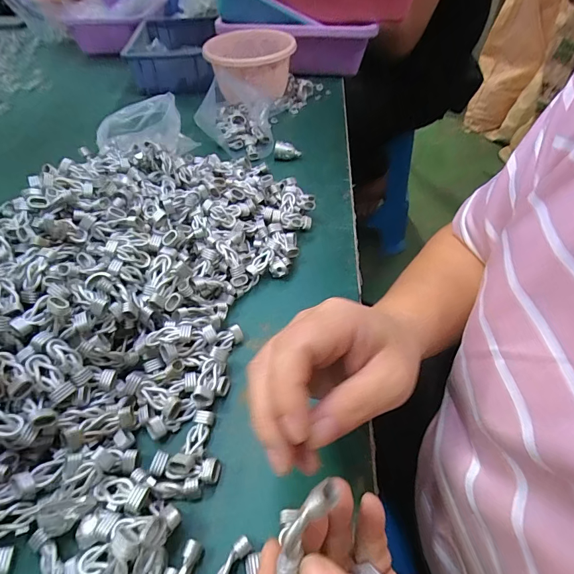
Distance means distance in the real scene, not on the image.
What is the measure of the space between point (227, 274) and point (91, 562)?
0.228m

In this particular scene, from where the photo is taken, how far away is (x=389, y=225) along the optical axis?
52.82 inches

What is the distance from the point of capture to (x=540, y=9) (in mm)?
1496

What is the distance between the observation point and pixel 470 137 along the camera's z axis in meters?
1.793

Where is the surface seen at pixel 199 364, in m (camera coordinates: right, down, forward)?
(-0.069, 0.061, 0.295)

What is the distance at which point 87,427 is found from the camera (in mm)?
257

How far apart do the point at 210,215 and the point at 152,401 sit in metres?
0.191

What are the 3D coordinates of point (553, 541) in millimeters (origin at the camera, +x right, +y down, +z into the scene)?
(123, 118, 175)

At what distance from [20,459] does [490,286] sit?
331 mm

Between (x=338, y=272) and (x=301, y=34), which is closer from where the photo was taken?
(x=338, y=272)

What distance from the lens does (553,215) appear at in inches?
8.07

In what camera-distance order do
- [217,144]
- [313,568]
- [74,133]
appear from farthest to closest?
[74,133] → [217,144] → [313,568]

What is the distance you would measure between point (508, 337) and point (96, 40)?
0.956m

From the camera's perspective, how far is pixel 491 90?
167.5cm

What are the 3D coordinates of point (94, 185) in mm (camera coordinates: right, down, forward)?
(-185, -98, 361)

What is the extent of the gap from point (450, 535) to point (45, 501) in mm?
288

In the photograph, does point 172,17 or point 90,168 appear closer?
point 90,168

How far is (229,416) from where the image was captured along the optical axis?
0.930ft

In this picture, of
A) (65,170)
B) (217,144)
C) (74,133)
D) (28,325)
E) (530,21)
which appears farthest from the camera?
(530,21)

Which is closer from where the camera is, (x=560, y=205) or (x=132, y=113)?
(x=560, y=205)

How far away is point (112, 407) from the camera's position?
0.895 ft

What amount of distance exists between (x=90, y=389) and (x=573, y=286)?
311 millimetres

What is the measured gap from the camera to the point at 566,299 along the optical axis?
0.199m
